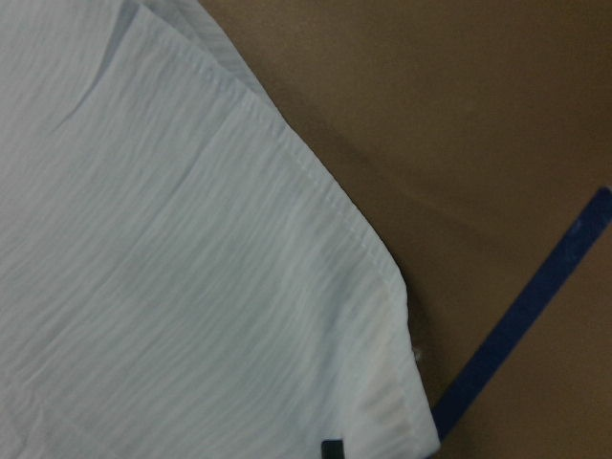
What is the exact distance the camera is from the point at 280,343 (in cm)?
18.1

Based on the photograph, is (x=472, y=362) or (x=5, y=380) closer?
(x=472, y=362)

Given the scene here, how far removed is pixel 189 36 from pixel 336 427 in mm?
172

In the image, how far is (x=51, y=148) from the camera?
0.664 ft

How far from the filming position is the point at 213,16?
7.36 inches

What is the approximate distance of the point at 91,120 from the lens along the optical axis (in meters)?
0.198

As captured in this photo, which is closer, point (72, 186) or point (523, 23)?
point (523, 23)

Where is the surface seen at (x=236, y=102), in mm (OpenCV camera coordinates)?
(-29, -52, 184)

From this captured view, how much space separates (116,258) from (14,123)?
0.271 ft

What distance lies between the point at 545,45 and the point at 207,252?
154 mm

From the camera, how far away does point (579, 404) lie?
0.528 feet

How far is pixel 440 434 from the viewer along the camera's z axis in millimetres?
171

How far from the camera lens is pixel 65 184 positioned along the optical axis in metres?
0.201

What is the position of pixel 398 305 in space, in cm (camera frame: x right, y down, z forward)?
(3.5, 3.0, 17.2)

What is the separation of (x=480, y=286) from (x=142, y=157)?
0.492 ft

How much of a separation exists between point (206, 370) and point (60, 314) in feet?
0.240

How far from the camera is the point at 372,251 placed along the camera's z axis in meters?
0.174

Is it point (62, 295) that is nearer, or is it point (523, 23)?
point (523, 23)

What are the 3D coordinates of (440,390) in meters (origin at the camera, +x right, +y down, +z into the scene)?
(0.051, 0.063, 0.170)

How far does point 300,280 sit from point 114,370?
0.308 ft

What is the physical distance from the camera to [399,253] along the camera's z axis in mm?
173
